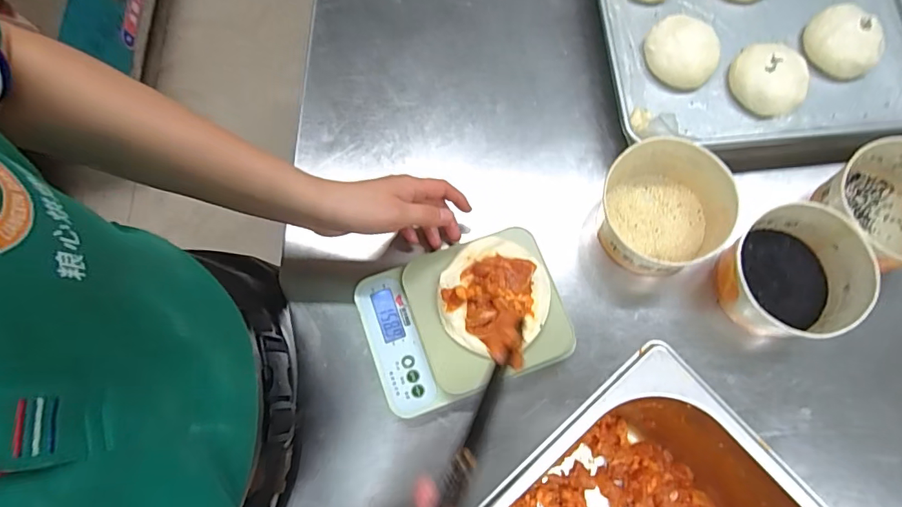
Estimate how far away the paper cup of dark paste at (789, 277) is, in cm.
47.5
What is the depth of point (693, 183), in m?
0.455
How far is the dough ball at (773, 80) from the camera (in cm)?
54.5
